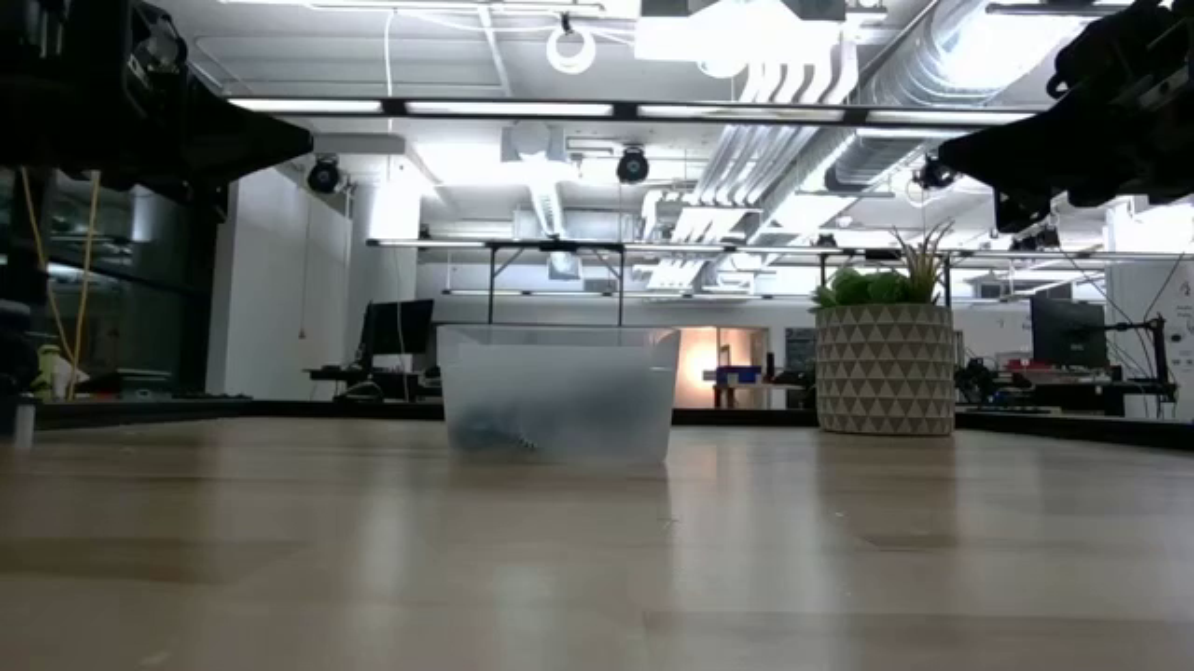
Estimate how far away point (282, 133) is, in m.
0.412
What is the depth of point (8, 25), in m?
0.366
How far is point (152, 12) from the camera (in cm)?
38.7
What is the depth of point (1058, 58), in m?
0.409
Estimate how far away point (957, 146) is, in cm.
38.8
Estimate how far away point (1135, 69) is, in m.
0.362
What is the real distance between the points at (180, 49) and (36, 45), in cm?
7.7
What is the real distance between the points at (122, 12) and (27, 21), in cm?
12.1
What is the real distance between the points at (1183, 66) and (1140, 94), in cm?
4.6
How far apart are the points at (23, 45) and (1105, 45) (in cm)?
67.1
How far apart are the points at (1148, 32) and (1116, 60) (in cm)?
2.0
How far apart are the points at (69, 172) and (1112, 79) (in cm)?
66.1
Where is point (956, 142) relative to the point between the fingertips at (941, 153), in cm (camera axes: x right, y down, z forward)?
0.6, -0.5, -0.6
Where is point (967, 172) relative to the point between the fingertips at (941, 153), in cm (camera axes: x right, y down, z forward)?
1.8, 1.2, 0.2
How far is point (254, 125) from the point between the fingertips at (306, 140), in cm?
3.2
